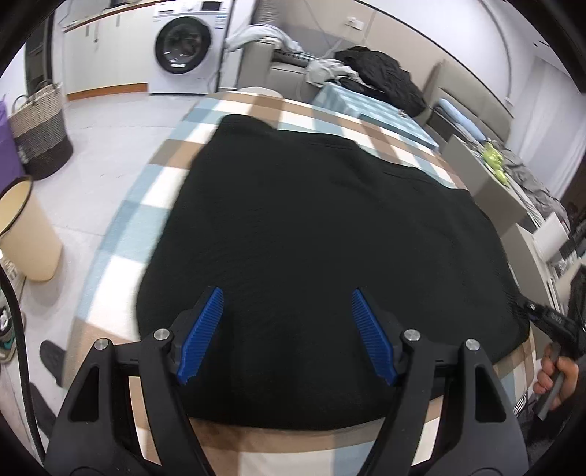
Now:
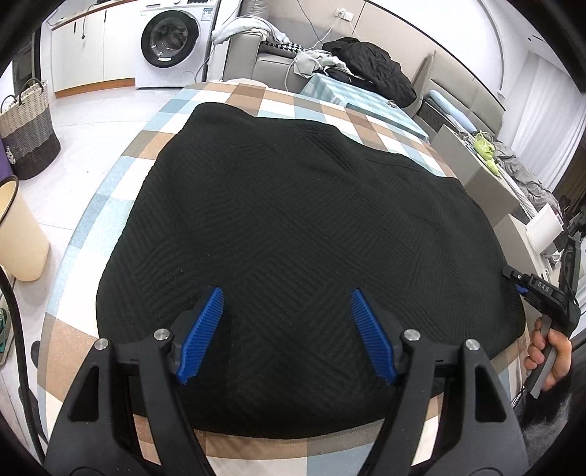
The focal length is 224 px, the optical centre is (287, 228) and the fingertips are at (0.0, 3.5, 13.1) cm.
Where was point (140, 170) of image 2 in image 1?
[170, 178]
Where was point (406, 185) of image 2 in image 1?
[420, 197]
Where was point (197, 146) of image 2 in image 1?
[224, 156]
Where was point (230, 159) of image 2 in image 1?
[256, 170]
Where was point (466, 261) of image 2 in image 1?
[473, 269]
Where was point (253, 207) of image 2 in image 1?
[278, 216]
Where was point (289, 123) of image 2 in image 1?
[310, 137]
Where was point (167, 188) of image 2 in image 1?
[198, 197]
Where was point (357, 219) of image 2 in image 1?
[374, 229]
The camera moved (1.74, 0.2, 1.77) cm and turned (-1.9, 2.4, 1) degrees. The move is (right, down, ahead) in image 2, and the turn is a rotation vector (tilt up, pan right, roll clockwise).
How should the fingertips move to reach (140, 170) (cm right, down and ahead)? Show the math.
Same point in image 1: (170, 178)
Lens distortion: too large to triangulate
Estimated depth ≈ 20.8 cm
Right of the camera ≈ -16.6 cm
Down from the camera ≈ -6.6 cm
From the fingertips = (right, down, depth) - fingertips = (-16.6, -6.6, 20.8) - (0.0, 3.5, 13.1) = (-16.6, -10.1, 7.7) cm
Between the fingers? no
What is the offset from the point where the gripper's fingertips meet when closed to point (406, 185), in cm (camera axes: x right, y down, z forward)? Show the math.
Same point in image 1: (420, 197)
Lens distortion: too large to triangulate
Estimated depth ≈ 30.2 cm
Right of the camera ≈ 18.2 cm
Down from the camera ≈ -6.4 cm
From the fingertips = (right, down, depth) - fingertips = (18.2, -6.4, 30.2) - (0.0, 3.5, 13.1) = (18.2, -9.9, 17.1) cm
Between the fingers? no
